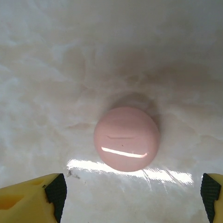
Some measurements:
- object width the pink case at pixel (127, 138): 0.048 m.
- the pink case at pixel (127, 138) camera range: 0.128 m.
